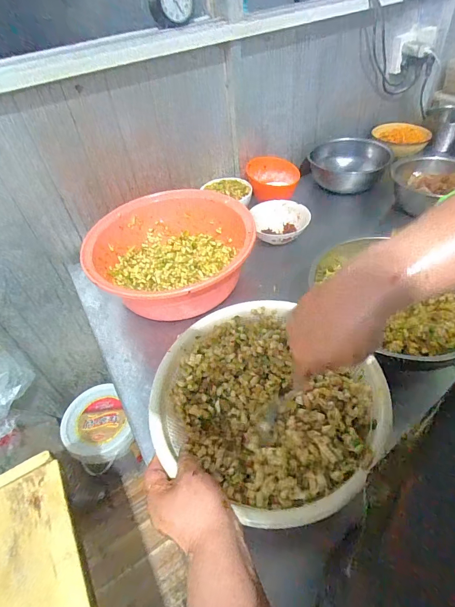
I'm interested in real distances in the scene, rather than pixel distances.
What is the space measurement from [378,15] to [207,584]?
4.059 ft

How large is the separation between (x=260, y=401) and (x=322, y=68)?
0.94 m

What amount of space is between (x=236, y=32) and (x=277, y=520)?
33.82 inches

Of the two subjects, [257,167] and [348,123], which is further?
[348,123]

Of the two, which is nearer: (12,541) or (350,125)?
(12,541)

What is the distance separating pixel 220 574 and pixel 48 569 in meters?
0.36

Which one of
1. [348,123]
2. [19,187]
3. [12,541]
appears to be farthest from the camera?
[348,123]

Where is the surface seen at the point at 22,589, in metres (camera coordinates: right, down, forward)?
(-0.274, 0.381, 0.463)

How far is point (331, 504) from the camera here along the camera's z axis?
0.33 metres

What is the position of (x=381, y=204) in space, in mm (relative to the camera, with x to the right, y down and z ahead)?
(477, -308, 1077)

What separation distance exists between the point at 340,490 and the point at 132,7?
837 millimetres

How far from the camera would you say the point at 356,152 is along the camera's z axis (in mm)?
1037

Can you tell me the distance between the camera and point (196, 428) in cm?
44.4

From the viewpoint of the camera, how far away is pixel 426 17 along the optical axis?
1.03 meters

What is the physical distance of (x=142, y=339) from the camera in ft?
2.15

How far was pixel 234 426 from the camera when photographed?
0.45 m

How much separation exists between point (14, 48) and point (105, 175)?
0.862 feet

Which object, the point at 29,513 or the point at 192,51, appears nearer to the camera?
the point at 29,513

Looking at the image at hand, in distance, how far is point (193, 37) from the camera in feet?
2.21

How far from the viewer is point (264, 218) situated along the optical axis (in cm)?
85.5

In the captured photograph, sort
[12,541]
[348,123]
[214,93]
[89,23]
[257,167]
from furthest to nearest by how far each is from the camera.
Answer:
1. [348,123]
2. [257,167]
3. [214,93]
4. [89,23]
5. [12,541]

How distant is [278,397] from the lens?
433 mm

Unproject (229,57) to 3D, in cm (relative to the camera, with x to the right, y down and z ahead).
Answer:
(0.4, -53.2, 75.0)
